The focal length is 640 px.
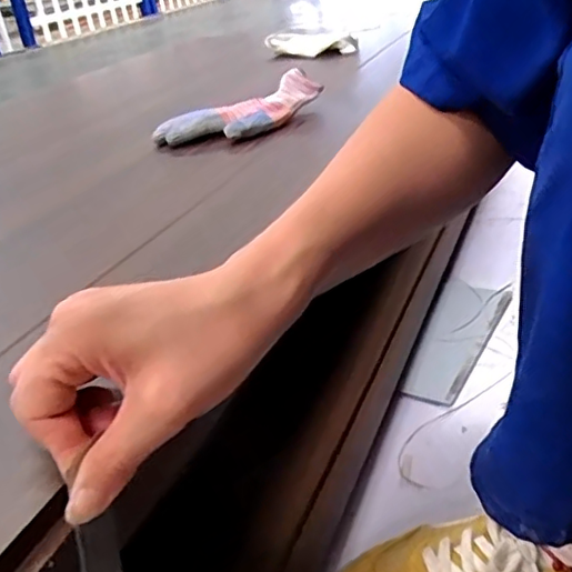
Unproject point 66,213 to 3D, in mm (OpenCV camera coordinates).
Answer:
(-195, -65, 582)

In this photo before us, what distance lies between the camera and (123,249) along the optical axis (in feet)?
1.598

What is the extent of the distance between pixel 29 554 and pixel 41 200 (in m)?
0.444

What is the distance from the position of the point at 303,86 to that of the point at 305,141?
0.320 ft

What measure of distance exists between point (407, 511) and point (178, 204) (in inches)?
12.76

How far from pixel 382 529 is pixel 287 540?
0.114 m

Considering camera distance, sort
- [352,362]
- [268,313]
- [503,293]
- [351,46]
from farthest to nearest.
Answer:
[351,46]
[503,293]
[352,362]
[268,313]

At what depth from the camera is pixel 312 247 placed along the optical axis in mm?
297

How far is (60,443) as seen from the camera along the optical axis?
263 millimetres

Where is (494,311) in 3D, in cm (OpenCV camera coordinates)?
(25.7, 3.1, 78.1)

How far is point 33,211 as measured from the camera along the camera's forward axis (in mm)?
612

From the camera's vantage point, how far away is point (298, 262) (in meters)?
0.291

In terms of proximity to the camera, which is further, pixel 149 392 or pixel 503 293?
pixel 503 293

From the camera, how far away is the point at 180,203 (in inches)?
22.05

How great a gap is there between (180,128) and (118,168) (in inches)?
3.55

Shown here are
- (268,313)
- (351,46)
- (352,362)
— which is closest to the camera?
(268,313)

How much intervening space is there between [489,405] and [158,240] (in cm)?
36.7

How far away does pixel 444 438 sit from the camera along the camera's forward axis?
61.3cm

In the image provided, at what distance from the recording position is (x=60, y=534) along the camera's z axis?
26.3cm

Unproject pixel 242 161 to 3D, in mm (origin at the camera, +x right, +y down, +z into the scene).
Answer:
(-43, -126, 651)

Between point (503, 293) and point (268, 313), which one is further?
point (503, 293)

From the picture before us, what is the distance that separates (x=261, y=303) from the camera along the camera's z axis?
0.914 feet

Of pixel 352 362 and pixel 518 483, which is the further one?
pixel 352 362
